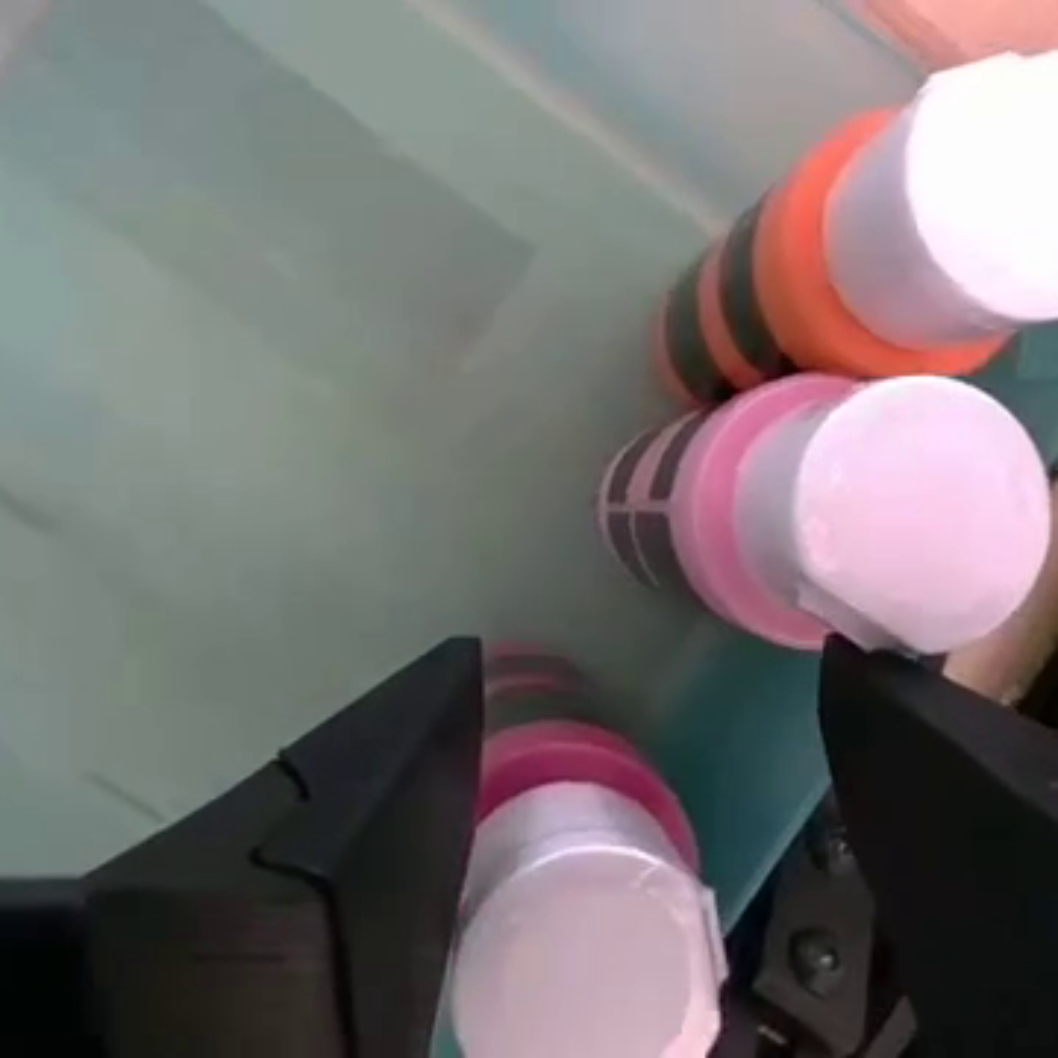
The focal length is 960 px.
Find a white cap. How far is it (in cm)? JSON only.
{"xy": [988, 218], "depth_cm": 9.1}
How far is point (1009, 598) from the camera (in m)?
0.096
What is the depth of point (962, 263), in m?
0.091
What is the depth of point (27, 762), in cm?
17.6
